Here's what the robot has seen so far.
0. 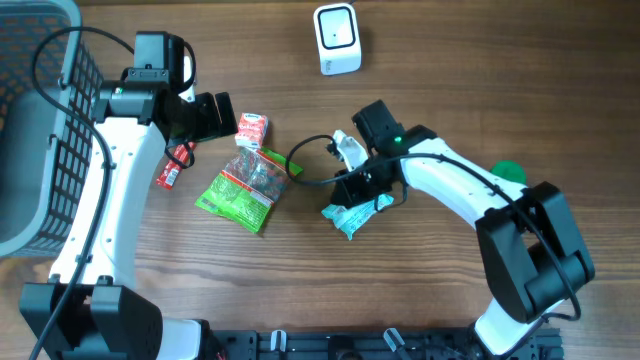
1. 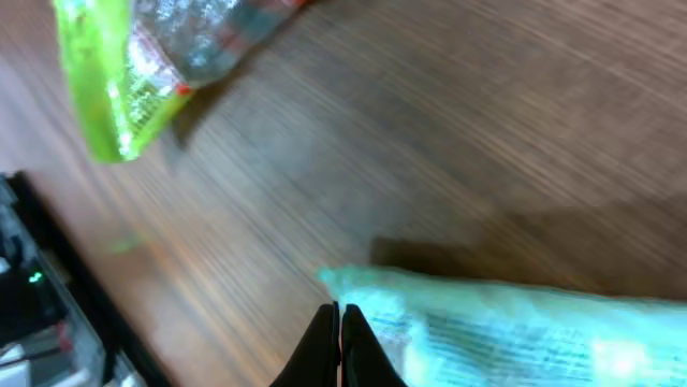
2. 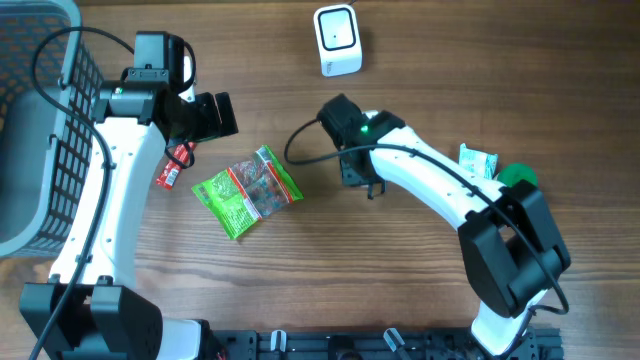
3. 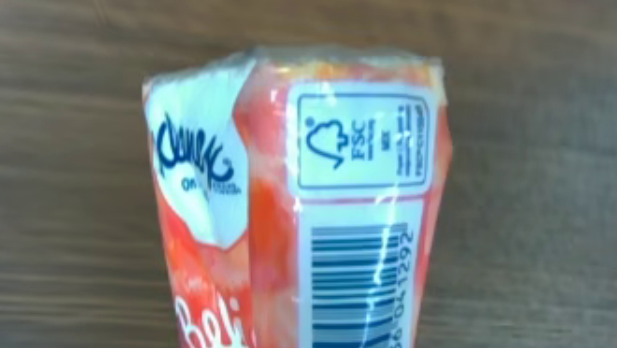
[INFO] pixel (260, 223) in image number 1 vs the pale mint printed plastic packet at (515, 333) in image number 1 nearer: The pale mint printed plastic packet at (515, 333) in image number 1.
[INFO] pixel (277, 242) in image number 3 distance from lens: 0.07 meters.
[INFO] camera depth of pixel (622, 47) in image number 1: 0.08 meters.
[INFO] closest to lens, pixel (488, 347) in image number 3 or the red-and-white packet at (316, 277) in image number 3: The red-and-white packet at (316, 277) in image number 3.
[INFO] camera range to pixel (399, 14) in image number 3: 0.13 meters.
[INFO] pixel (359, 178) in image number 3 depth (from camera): 0.07 meters.
